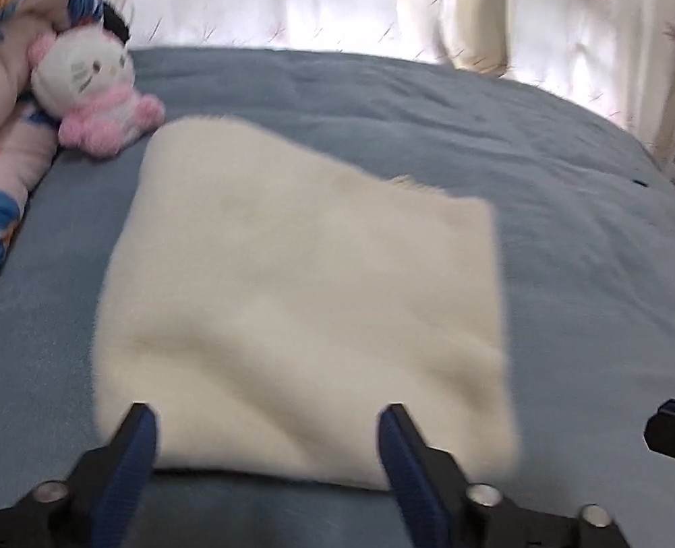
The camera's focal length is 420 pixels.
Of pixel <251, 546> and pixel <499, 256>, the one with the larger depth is pixel <499, 256>.
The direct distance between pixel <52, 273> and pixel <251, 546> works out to 31.3 centimeters.
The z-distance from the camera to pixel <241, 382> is 20.8 centimeters.
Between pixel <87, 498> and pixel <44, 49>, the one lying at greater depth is pixel <44, 49>.
